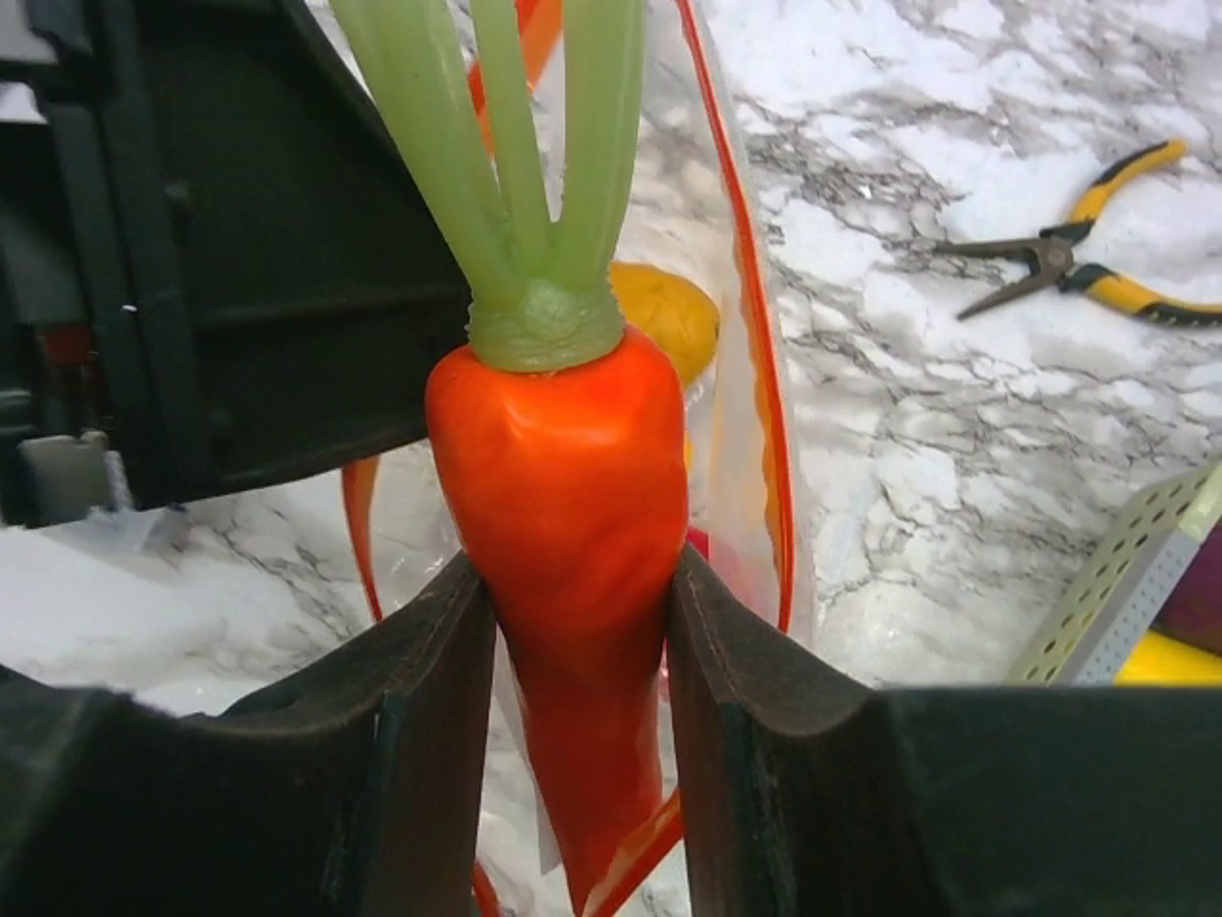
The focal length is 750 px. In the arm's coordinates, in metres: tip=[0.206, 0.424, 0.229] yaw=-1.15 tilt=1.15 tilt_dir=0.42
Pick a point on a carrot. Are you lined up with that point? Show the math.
Carrot: pixel (564, 478)
Spot straight below the gripper: (585, 561)
Offset right in the picture ~ -0.001 m
Offset up in the picture ~ 0.004 m
Picture right, in the arm's axes = (cos(yaw), sin(yaw)) = (cos(-1.15), sin(-1.15)) = (0.408, -0.913)
Picture up, in the arm's axes = (-sin(yaw), cos(yaw)) = (0.913, 0.408)
Move = offset right * picture right + offset up * picture up = -0.001 * (0.408, -0.913) + 0.004 * (0.913, 0.408) = (0.003, 0.003) m
New position = tip + move = (0.206, 0.424) + (0.003, 0.003) = (0.209, 0.427) m
Length of the move = sqrt(0.003**2 + 0.003**2) = 0.004 m
Lined up (within 0.02 m)? 0.004 < 0.02, so yes
